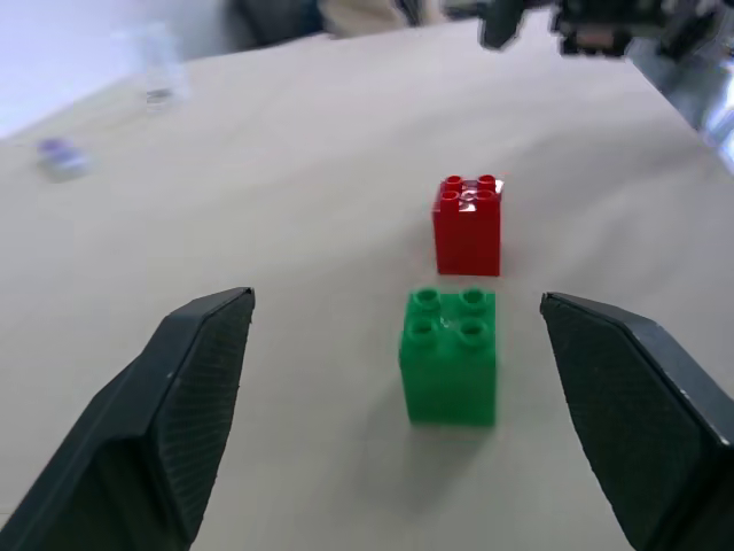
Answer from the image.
How far do you reckon the green cube at pixel (x=447, y=343) is from the small red studded plastic brick at pixel (x=467, y=224)?
Straight-line distance, the green cube at pixel (x=447, y=343) to the small red studded plastic brick at pixel (x=467, y=224): 3.6 in.
From this photo, how wide is the green cube at pixel (x=447, y=343)?
A gripper closing on the green cube at pixel (x=447, y=343) needs an opening of about 1.2 in.
What is the longest measurement of the green cube at pixel (x=447, y=343)?
At its longest, the green cube at pixel (x=447, y=343) measures roughly 1.9 in.
I need the width of the small red studded plastic brick at pixel (x=467, y=224).
The width across the small red studded plastic brick at pixel (x=467, y=224) works out to 1.3 in.
How much distance separates the camera from the green cube at pixel (x=447, y=343)?
The estimated depth of the green cube at pixel (x=447, y=343) from the camera is 6.1 in.
Next: overall length of the small red studded plastic brick at pixel (x=467, y=224).
The estimated length of the small red studded plastic brick at pixel (x=467, y=224) is 2.0 in.
